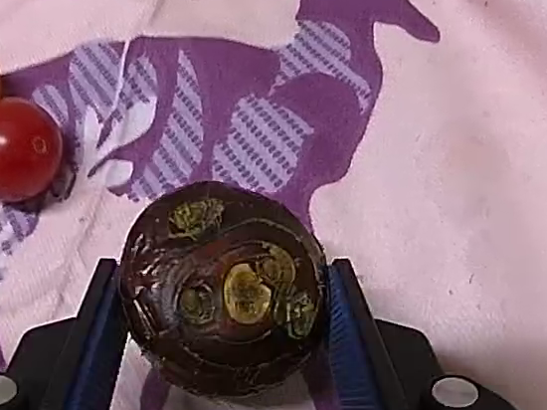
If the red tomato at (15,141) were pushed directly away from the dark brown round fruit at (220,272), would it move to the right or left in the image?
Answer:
left
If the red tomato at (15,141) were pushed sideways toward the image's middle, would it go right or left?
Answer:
right
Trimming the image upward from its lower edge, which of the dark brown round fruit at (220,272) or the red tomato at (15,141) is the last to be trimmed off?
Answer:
the red tomato
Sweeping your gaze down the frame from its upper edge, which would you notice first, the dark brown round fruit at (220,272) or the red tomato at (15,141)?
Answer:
the red tomato
